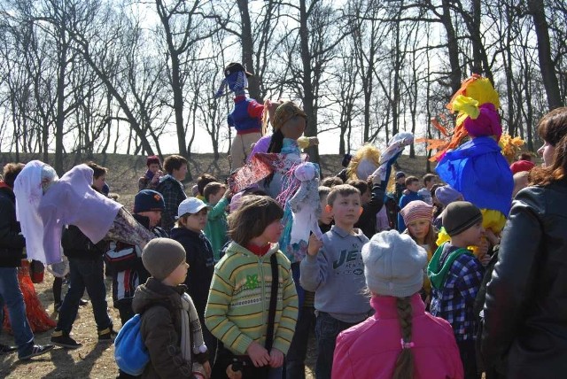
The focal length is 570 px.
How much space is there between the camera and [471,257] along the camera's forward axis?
11.8ft

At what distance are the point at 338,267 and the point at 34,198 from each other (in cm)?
306

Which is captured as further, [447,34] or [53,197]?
[447,34]

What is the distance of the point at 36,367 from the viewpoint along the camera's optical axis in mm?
5789

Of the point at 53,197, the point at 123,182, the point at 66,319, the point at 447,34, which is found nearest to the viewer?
the point at 53,197

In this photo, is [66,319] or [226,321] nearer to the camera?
[226,321]

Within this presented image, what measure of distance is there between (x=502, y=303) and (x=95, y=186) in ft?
19.7

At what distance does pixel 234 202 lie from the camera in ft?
13.7

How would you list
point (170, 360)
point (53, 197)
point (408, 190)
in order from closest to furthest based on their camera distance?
point (170, 360), point (53, 197), point (408, 190)

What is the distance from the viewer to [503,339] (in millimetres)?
2367

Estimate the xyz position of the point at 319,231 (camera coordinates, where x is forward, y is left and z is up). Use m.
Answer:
(3.91, -0.24, -0.29)

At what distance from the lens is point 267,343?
11.0 feet

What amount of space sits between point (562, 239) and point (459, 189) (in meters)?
2.27

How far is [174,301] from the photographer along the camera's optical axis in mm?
3238

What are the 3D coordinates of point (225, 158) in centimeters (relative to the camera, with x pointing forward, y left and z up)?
(3581, 362, 196)

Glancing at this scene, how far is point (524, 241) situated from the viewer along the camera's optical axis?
7.41 ft

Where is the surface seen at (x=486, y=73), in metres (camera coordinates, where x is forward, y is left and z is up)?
(11.13, -3.94, 2.26)

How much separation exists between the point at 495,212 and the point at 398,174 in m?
7.42

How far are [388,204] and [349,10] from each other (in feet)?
18.9

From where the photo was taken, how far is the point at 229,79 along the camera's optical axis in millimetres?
7145

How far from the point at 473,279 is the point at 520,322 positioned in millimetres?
1194

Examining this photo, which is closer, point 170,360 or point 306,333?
point 170,360

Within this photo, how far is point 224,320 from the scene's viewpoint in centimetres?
328
